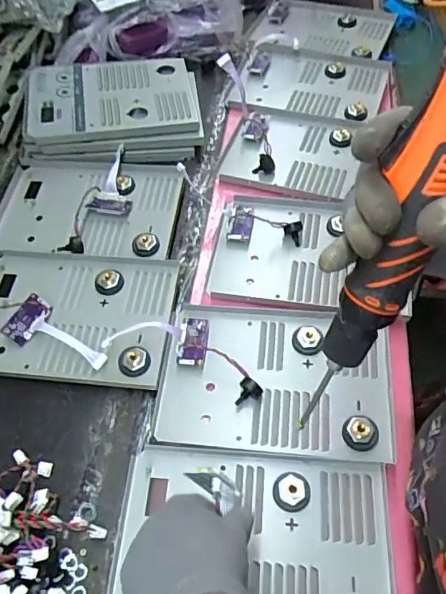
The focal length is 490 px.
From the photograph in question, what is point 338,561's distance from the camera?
464 mm

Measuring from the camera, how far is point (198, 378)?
1.895ft

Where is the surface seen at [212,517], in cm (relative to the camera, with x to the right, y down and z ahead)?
(-0.8, 16.8, 36.7)

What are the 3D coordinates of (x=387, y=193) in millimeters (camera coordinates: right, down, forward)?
(91, -57, 273)

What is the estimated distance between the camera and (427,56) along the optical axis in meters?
0.96

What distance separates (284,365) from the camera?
23.22 inches

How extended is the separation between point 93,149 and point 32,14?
0.23m

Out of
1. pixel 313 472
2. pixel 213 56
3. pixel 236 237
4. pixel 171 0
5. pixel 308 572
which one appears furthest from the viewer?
pixel 213 56

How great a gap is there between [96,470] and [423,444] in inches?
13.24

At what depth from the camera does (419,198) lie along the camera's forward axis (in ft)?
0.89

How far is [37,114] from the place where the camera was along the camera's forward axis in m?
0.72

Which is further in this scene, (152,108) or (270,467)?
(152,108)

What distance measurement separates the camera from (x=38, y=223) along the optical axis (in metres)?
0.71

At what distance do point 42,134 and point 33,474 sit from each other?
472 mm

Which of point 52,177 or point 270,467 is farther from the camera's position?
point 52,177

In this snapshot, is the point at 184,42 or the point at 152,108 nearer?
the point at 152,108

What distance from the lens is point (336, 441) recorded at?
1.757 feet

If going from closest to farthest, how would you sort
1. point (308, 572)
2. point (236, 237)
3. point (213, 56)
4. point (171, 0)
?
point (308, 572), point (236, 237), point (171, 0), point (213, 56)

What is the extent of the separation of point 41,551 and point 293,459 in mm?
263

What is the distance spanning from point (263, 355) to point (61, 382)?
24.3cm

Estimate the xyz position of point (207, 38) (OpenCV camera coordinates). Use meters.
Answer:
(-0.028, -0.450, 0.866)

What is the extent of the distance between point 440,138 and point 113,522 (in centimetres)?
45.8

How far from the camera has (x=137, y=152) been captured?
75.7 cm
